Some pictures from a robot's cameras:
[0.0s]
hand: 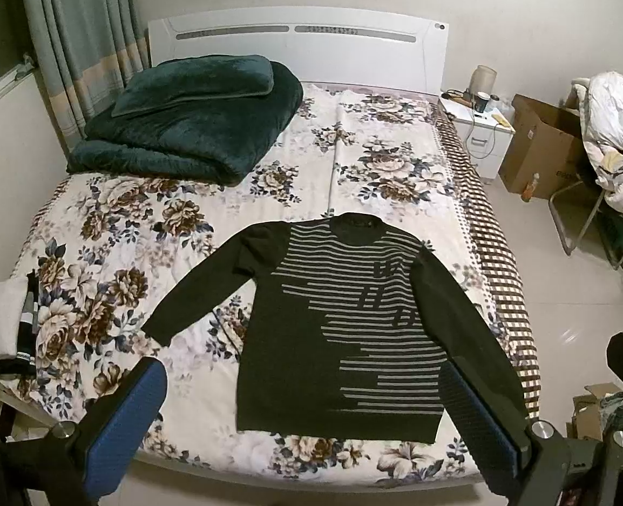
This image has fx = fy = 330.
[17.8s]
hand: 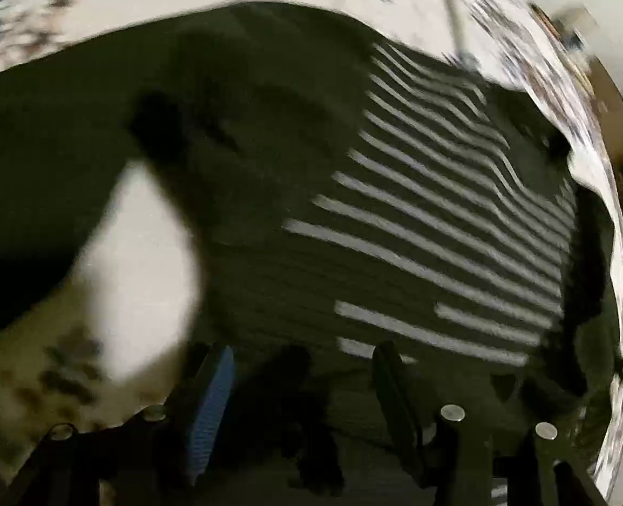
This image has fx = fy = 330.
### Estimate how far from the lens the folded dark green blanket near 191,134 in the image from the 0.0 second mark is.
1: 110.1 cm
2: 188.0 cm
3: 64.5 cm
1

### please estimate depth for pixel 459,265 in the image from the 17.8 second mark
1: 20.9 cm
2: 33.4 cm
1

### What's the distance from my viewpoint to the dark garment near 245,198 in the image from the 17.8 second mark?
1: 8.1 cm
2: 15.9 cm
2

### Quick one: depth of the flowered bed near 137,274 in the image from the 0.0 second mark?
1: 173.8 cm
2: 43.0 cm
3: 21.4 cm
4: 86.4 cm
4

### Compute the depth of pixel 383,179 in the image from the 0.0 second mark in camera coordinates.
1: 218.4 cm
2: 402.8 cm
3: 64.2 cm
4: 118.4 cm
4

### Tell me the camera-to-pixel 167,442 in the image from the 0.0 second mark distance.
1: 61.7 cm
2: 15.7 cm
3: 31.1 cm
1

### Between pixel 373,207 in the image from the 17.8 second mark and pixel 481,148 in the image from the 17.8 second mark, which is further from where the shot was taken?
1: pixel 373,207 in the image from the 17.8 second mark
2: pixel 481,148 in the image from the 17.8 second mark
2

